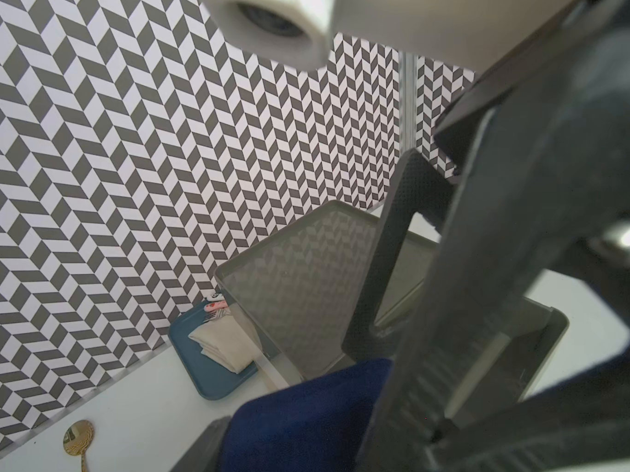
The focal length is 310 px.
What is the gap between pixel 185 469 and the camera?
6.6 cm

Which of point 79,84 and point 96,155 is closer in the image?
point 79,84

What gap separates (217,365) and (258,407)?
47.5 cm

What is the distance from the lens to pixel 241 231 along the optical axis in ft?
2.130

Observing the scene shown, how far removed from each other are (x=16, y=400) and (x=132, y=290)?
0.744 ft

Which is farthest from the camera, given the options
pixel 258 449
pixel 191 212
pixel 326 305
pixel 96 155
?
pixel 191 212

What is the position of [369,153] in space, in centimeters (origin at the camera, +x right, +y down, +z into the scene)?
(14.5, -20.0, 81.9)

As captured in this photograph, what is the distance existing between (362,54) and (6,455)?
0.942m

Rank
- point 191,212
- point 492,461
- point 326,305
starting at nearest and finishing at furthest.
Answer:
point 492,461 → point 326,305 → point 191,212

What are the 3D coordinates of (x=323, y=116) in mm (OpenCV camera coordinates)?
(21, -245, 691)

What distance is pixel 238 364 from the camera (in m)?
0.497

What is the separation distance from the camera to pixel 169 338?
1.941 ft

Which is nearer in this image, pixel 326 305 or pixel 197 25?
pixel 326 305

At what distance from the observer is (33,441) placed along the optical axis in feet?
1.550

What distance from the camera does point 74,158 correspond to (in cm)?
43.9

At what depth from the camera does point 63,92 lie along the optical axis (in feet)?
1.345

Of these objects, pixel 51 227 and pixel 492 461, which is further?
pixel 51 227

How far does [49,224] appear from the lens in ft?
1.455

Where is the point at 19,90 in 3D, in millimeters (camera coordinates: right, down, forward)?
(-361, -165, 384)

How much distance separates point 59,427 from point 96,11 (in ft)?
1.893

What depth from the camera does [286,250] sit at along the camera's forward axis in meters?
0.377

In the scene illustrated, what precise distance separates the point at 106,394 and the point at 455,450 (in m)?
0.627

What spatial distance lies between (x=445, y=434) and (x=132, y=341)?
64.1 centimetres
